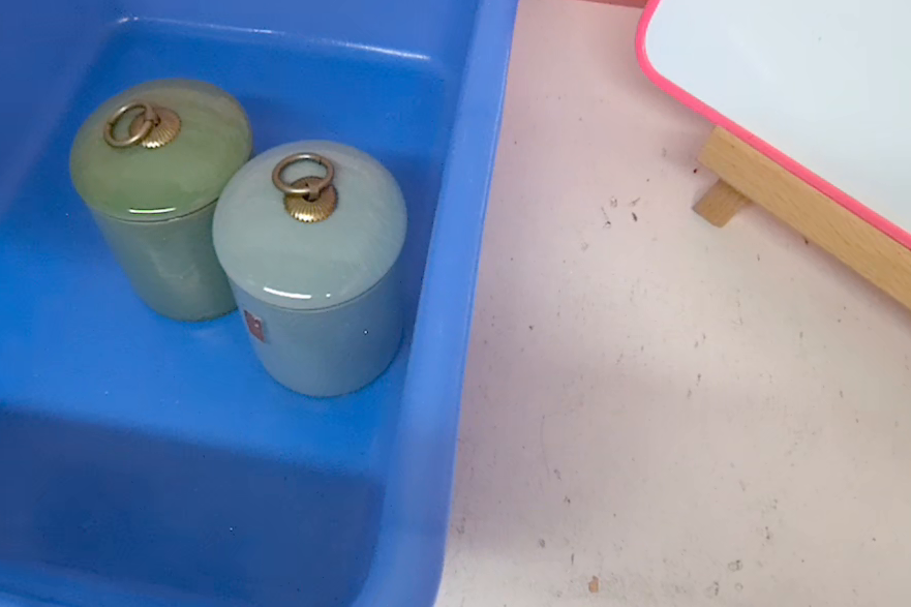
As the camera sees it, on which side, right or left, is the light blue canister at pixel <307, 250> free to be touched without a sideways swipe also catching the green canister at pixel <157, 165>?
Answer: Right
Which way, right or left in the camera's view, would the light blue canister at pixel <307, 250> move if kicked on the side turned toward the green canister at pixel <157, 165>?
Answer: Right
